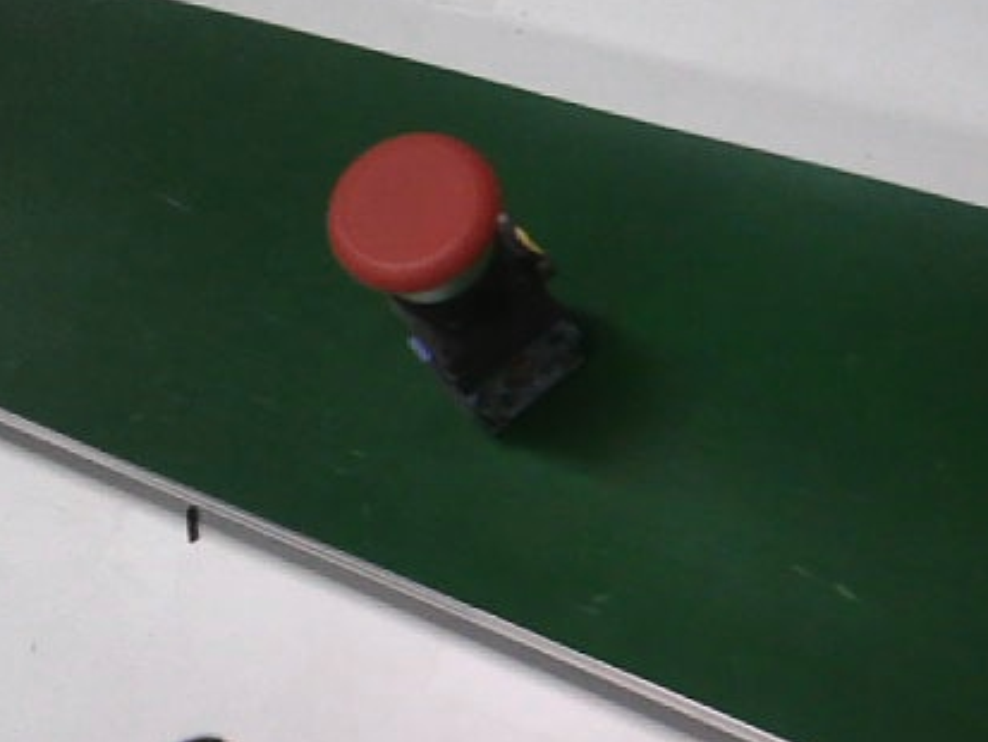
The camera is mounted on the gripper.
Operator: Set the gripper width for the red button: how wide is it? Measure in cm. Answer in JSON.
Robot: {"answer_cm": 3.5}
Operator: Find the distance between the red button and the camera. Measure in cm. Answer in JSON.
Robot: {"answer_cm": 23.7}
